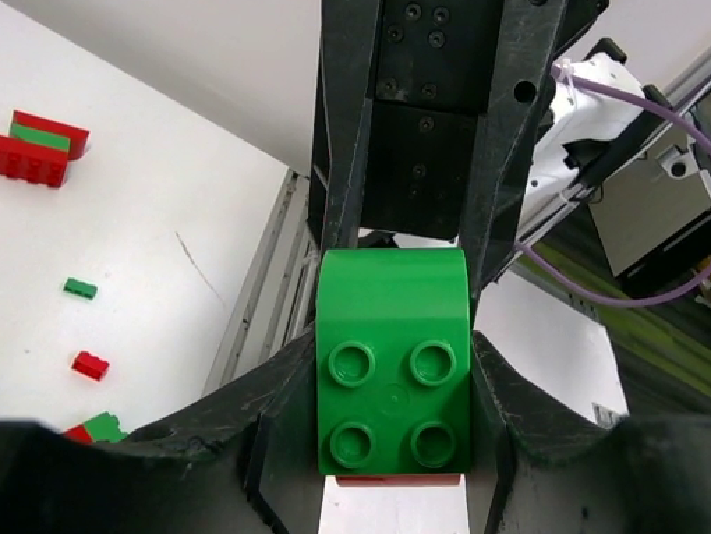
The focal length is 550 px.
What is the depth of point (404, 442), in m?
0.113
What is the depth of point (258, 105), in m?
0.761
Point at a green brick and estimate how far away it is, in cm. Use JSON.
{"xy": [24, 133], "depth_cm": 50.6}
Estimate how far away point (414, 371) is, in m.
0.112
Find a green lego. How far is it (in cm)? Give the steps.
Location: (393, 306)
Opposite edges: (391, 250), (394, 473)
Apparent span = √((394 - 391)² + (473 - 250)²) = 223 px
Real span ≈ 4.7 cm
Depth = focal length × real span / apparent span = 550 × 4.7 / 223 = 11.6 cm
